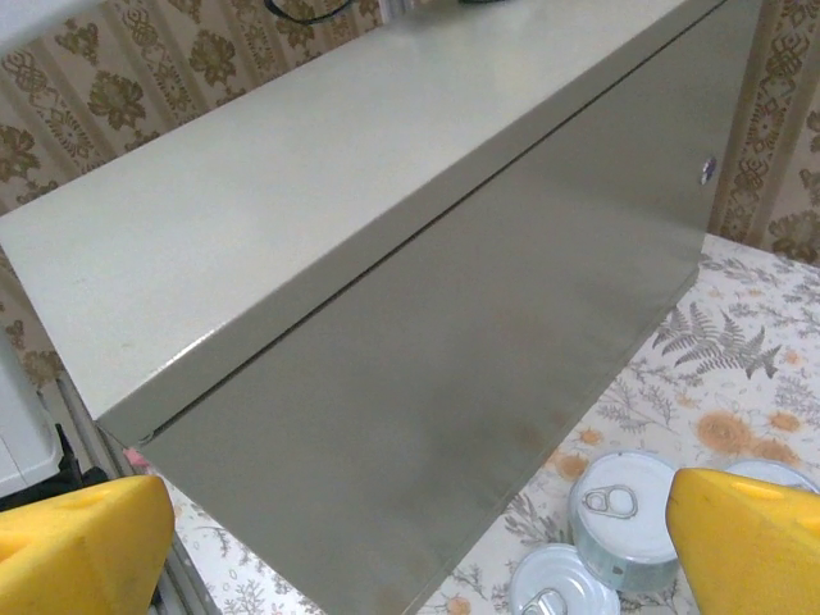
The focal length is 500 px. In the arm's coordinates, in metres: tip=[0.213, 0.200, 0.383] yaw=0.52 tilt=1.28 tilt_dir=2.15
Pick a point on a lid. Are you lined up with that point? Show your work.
Lid: pixel (622, 492)
Where the gripper would land, going straight down: (438, 542)
Error right in the picture ≈ 0.089 m
Error up in the picture ≈ 0.114 m
Picture right, in the arm's axes = (cos(yaw), sin(yaw)) = (cos(0.52), sin(0.52)) = (0.868, 0.497)
Picture up, in the arm's axes = (-sin(yaw), cos(yaw)) = (-0.497, 0.868)
Move = error right * picture right + error up * picture up = 0.089 * (0.868, 0.497) + 0.114 * (-0.497, 0.868) = (0.021, 0.143) m
New position = tip + move = (0.213, 0.200) + (0.021, 0.143) = (0.234, 0.343) m
Length of the move = sqrt(0.021^2 + 0.143^2) = 0.145 m
Lined up (within 0.02 m)? 0.145 >= 0.02, so no
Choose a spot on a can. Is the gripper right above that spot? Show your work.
Can: pixel (766, 470)
Where the gripper would land, going straight down: (438, 542)
Error right in the picture ≈ 0.212 m
Error up in the picture ≈ 0.147 m
Picture right, in the arm's axes = (cos(yaw), sin(yaw)) = (cos(0.52), sin(0.52)) = (0.868, 0.497)
Picture up, in the arm's axes = (-sin(yaw), cos(yaw)) = (-0.497, 0.868)
Move = error right * picture right + error up * picture up = 0.212 * (0.868, 0.497) + 0.147 * (-0.497, 0.868) = (0.111, 0.233) m
New position = tip + move = (0.213, 0.200) + (0.111, 0.233) = (0.324, 0.433) m
Length of the move = sqrt(0.111^2 + 0.233^2) = 0.258 m
Lined up (within 0.02 m)? 0.258 >= 0.02, so no
